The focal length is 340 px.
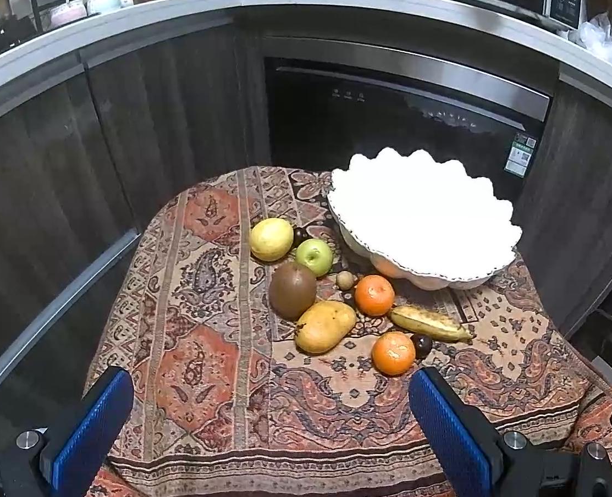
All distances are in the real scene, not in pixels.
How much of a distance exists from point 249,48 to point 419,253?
0.58m

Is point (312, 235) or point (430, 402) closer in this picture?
point (430, 402)

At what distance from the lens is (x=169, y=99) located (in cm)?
54.1

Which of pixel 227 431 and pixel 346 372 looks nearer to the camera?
pixel 227 431

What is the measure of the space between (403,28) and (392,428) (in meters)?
0.62

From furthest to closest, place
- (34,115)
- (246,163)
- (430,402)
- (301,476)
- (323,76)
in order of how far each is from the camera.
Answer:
1. (246,163)
2. (323,76)
3. (34,115)
4. (301,476)
5. (430,402)

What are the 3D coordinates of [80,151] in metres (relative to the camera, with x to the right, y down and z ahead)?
(-0.335, -0.155, 0.414)

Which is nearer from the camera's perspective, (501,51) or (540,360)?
(540,360)

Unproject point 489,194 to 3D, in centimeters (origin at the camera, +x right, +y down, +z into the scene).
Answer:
(29.8, -9.0, 48.5)

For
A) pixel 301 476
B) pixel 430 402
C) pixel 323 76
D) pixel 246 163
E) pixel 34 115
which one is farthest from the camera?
pixel 246 163

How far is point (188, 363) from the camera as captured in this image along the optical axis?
0.33 meters

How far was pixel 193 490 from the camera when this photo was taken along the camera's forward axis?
0.765 feet

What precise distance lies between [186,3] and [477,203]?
23.39 inches

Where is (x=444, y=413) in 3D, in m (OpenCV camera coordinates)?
(0.042, 0.047, 0.084)

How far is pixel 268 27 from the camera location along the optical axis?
61.2cm

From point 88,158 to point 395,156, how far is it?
1.630 feet

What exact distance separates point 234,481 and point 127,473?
10.6cm

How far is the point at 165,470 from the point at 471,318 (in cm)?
38.6

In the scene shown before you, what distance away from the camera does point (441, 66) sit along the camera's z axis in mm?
515

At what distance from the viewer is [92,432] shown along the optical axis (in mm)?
68

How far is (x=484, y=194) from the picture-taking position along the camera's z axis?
491mm

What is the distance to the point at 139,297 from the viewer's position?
398mm

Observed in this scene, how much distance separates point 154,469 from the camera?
24.2 centimetres
